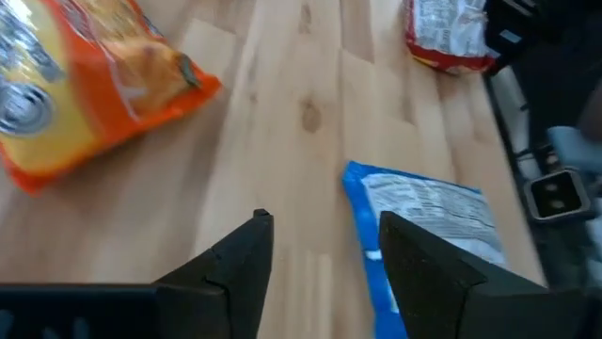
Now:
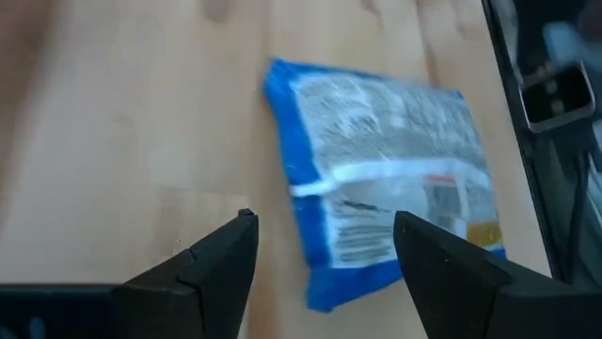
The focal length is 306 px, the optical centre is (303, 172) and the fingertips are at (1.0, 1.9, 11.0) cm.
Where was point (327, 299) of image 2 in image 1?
[390, 335]
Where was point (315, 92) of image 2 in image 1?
[378, 186]
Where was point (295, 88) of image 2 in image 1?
[364, 182]
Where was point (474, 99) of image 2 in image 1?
[490, 194]
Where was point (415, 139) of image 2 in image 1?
[448, 224]
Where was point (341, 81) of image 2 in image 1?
[394, 178]
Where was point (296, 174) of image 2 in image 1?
[368, 243]
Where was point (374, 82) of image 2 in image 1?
[416, 180]
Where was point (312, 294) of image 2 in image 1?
[379, 332]
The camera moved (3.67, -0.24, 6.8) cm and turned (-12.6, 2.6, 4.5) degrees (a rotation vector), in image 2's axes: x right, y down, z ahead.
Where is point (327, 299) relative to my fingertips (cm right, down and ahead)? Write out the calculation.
Match in image 1: (390, 335)
Lens distortion: small
With the camera's turn undone = (390, 335) rotated by (12.6, -2.6, -4.5) degrees = (378, 249)
Parallax in x = 378 - 327 = 51 px
Pixels from centre = 378 - 303 = 75 px
Depth = (focal length * move right - pixels from centre * move ahead) / parallax = (306 * 3.67 - 75 * 6.8) / 51 = (1123.02 - 510) / 51 = 613.02 / 51 = 12.0 cm
Right of the camera = (x - centre x) * depth / focal length = (327 - 303) * 12.0 / 306 = 0.9 cm
Down from the camera = (y - centre y) * depth / focal length = (299 - 172) * 12.0 / 306 = 5.0 cm
Offset = (right, down, depth) - fingertips = (0.9, 5.0, 12.0) - (1.0, 1.9, 11.0) = (-0.1, 3.1, 1.0) cm
Between the fingers? no
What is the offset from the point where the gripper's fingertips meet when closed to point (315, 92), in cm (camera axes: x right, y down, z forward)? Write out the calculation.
Match in image 1: (378, 186)
Lens distortion: small
With the camera's turn undone = (378, 186) rotated by (12.6, -2.6, -4.5) degrees = (363, 113)
Parallax in x = 363 - 315 = 48 px
Pixels from centre = 363 - 303 = 60 px
Depth = (focal length * move right - pixels from centre * move ahead) / parallax = (306 * 3.67 - 60 * 6.8) / 48 = (1123.02 - 408) / 48 = 715.02 / 48 = 14.9 cm
Right of the camera = (x - centre x) * depth / focal length = (315 - 303) * 14.9 / 306 = 0.6 cm
Down from the camera = (y - centre y) * depth / focal length = (92 - 172) * 14.9 / 306 = -3.9 cm
Offset = (right, down, depth) - fingertips = (0.6, -3.9, 14.9) - (1.0, 1.9, 11.0) = (-0.4, -5.8, 3.9) cm
Between the fingers? no
